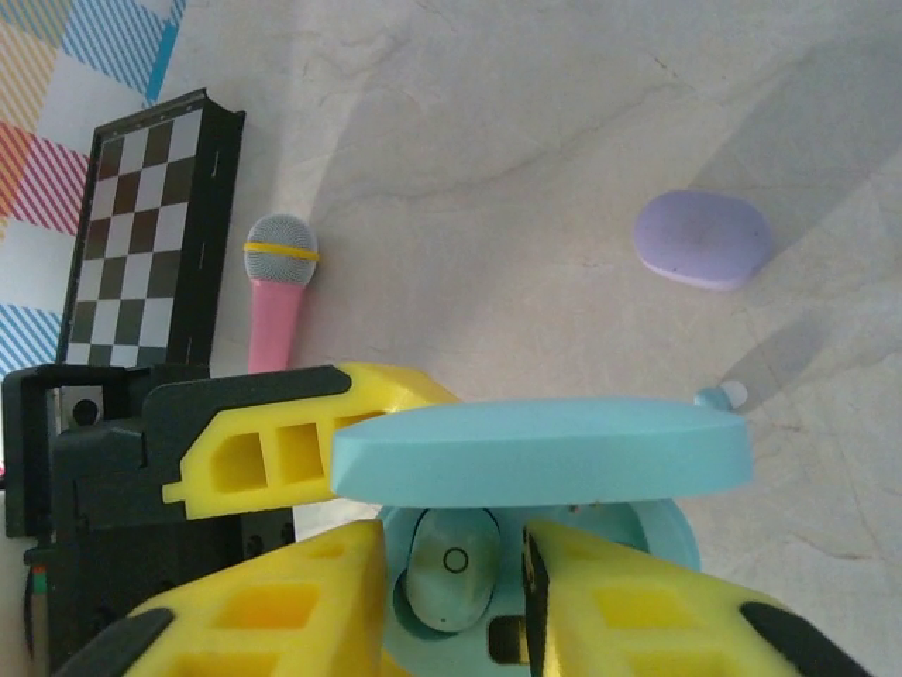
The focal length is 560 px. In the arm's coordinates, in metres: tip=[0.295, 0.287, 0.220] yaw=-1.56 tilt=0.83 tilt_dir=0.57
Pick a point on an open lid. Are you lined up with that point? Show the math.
Open lid: at (541, 449)
Where the gripper would land if lowered straight down: (453, 549)
Offset right in the picture ≈ 0.026 m
Offset up in the picture ≈ 0.016 m
Picture right, in the arm's axes = (cos(yaw), sin(yaw)) = (cos(-1.56), sin(-1.56)) = (0.011, -1.000)
Picture up, in the arm's axes = (-sin(yaw), cos(yaw)) = (1.000, 0.011)
Move = offset right × picture right + offset up × picture up = 0.026 × (0.011, -1.000) + 0.016 × (1.000, 0.011) = (0.016, -0.026) m
Target = tip + move = (0.295, 0.287) + (0.016, -0.026) = (0.311, 0.261) m
Length of the move = √(0.016² + (-0.026)²) = 0.031 m
Lined up (within 0.02 m)? 0.031 ≥ 0.02, so no
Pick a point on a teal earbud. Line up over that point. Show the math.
Teal earbud: at (451, 577)
Where the gripper would land if lowered straight down: (453, 549)
Offset right in the picture ≈ 0.000 m
Offset up in the picture ≈ -0.004 m
Picture right, in the arm's axes = (cos(yaw), sin(yaw)) = (cos(-1.56), sin(-1.56)) = (0.011, -1.000)
Picture up, in the arm's axes = (-sin(yaw), cos(yaw)) = (1.000, 0.011)
Move = offset right × picture right + offset up × picture up = 0.000 × (0.011, -1.000) + (-0.004) × (1.000, 0.011) = (-0.004, 0.000) m
Target = tip + move = (0.295, 0.287) + (-0.004, 0.000) = (0.291, 0.287) m
Length of the move = √((-0.004)² + 0.000²) = 0.004 m
Already lined up (within 0.02 m)? 0.004 < 0.02, so yes
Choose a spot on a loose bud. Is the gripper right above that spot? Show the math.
Loose bud: at (722, 394)
Where the gripper would land if lowered straight down: (453, 549)
Offset right in the picture ≈ 0.029 m
Offset up in the picture ≈ 0.045 m
Picture right, in the arm's axes = (cos(yaw), sin(yaw)) = (cos(-1.56), sin(-1.56)) = (0.011, -1.000)
Picture up, in the arm's axes = (-sin(yaw), cos(yaw)) = (1.000, 0.011)
Move = offset right × picture right + offset up × picture up = 0.029 × (0.011, -1.000) + 0.045 × (1.000, 0.011) = (0.045, -0.029) m
Target = tip + move = (0.295, 0.287) + (0.045, -0.029) = (0.340, 0.258) m
Length of the move = √(0.045² + (-0.029)²) = 0.054 m
Lined up (within 0.02 m)? 0.054 ≥ 0.02, so no
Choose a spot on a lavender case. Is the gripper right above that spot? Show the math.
Lavender case: at (703, 241)
Where the gripper would land if lowered straight down: (453, 549)
Offset right in the picture ≈ 0.031 m
Offset up in the picture ≈ 0.111 m
Picture right, in the arm's axes = (cos(yaw), sin(yaw)) = (cos(-1.56), sin(-1.56)) = (0.011, -1.000)
Picture up, in the arm's axes = (-sin(yaw), cos(yaw)) = (1.000, 0.011)
Move = offset right × picture right + offset up × picture up = 0.031 × (0.011, -1.000) + 0.111 × (1.000, 0.011) = (0.111, -0.030) m
Target = tip + move = (0.295, 0.287) + (0.111, -0.030) = (0.406, 0.257) m
Length of the move = √(0.111² + (-0.030)²) = 0.115 m
Lined up (within 0.02 m)? 0.115 ≥ 0.02, so no
